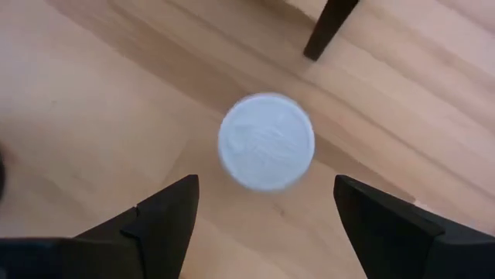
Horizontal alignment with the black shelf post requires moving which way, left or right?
Right
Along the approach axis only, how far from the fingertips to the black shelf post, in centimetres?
5.2 cm
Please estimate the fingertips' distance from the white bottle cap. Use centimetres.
2.2 cm
